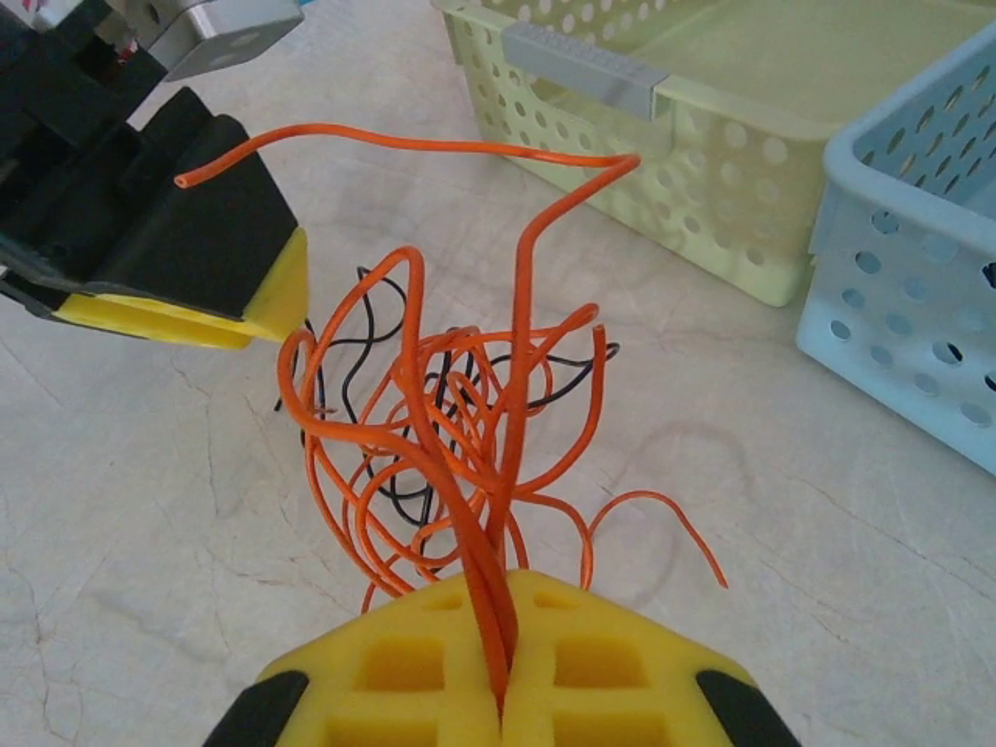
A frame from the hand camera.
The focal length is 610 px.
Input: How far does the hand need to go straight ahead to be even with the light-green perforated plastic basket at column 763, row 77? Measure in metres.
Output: 0.307 metres forward.
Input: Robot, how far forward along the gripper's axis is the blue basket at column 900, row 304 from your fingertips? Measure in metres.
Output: Looks like 0.097 metres.
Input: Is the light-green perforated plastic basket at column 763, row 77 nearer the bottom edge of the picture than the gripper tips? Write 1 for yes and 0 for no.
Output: 0.
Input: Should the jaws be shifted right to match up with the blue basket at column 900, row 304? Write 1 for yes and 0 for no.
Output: 1
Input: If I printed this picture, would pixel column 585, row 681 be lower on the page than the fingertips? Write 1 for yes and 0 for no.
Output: 1.
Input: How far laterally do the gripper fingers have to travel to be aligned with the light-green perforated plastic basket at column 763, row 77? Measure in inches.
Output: About 5.8 inches to the right.
